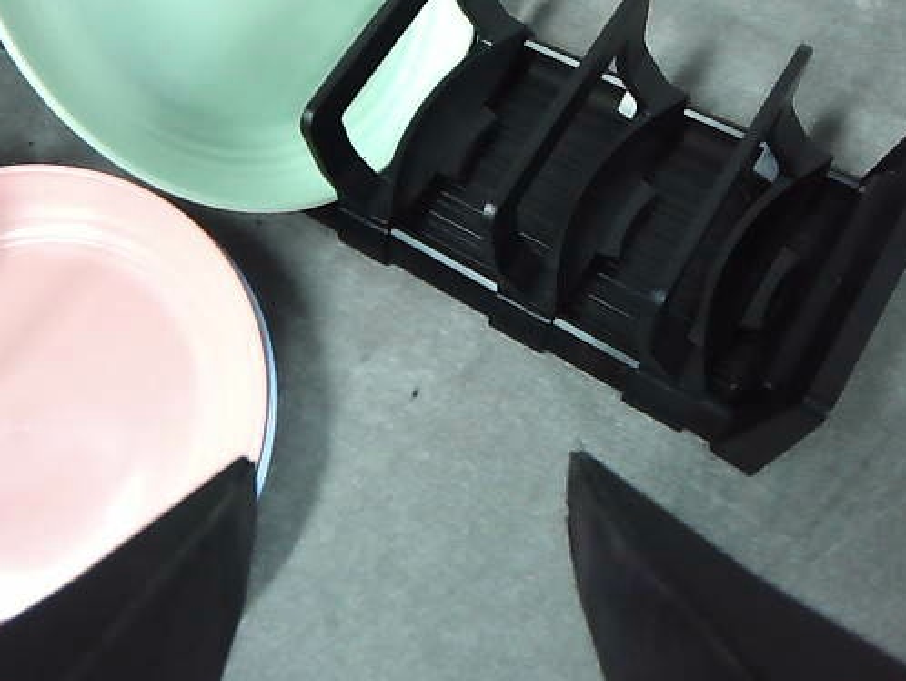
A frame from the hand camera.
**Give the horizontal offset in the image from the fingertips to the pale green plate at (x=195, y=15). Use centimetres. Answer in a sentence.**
To be in line with the pale green plate at (x=195, y=15), the fingertips should slide 8cm to the left.

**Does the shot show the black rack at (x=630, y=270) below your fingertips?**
Nope.

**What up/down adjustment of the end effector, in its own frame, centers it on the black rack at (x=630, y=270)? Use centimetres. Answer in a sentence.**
The TCP, moving up or down in the tool frame to center on the black rack at (x=630, y=270), needs to go 4cm down.

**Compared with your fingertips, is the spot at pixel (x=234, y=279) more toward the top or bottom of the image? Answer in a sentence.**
The spot at pixel (x=234, y=279) is closer to the top edge than the fingertips.

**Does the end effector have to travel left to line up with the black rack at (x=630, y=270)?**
Nope.

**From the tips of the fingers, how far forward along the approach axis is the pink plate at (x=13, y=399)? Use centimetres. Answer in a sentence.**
Along where the gripper points, the separation between its tips and the pink plate at (x=13, y=399) is 18cm.

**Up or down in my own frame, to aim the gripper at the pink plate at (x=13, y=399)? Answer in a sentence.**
In the gripper's frame, the vertical direction toward the pink plate at (x=13, y=399) is down.

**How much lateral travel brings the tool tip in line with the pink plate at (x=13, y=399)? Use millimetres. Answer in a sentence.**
To be in line with the pink plate at (x=13, y=399), the fingertips should slide 154mm to the left.

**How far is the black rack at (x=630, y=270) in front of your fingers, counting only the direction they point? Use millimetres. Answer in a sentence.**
Projected onto the approach axis, the distance from the fingertips to the black rack at (x=630, y=270) comes to 189mm.

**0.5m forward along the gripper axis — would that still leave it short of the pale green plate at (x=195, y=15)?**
Nope.

